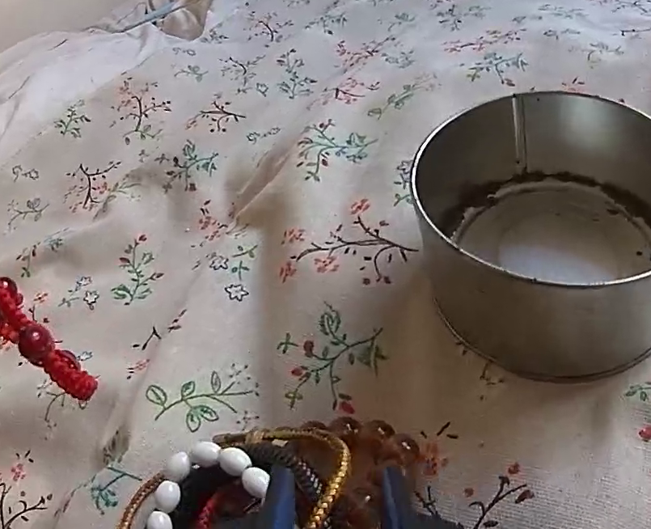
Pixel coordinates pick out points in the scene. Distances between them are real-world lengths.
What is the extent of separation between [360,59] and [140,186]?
193mm

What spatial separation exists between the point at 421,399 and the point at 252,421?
0.209 feet

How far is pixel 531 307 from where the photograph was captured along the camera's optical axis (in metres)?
0.127

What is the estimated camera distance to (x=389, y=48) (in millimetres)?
343

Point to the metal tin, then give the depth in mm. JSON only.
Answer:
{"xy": [560, 247], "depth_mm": 176}

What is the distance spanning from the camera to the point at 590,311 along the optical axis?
11.9 cm

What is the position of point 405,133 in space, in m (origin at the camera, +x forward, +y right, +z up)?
(0.245, 0.040, 0.068)

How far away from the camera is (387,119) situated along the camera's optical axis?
10.42 inches

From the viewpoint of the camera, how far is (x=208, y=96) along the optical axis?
1.415ft

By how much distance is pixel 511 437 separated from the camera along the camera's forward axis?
134 millimetres

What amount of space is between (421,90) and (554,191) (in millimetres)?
107

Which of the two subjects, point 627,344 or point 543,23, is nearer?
point 627,344

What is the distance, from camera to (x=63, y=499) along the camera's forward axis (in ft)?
0.582

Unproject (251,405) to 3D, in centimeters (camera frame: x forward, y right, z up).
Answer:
(18.1, -2.8, -5.3)

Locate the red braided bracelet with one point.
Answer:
[15,320]

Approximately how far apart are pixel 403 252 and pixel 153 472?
12.5 centimetres

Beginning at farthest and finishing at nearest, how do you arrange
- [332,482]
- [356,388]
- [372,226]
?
[372,226], [356,388], [332,482]

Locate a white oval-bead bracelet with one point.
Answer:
[192,490]

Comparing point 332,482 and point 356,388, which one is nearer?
point 332,482

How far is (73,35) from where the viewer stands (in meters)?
0.579
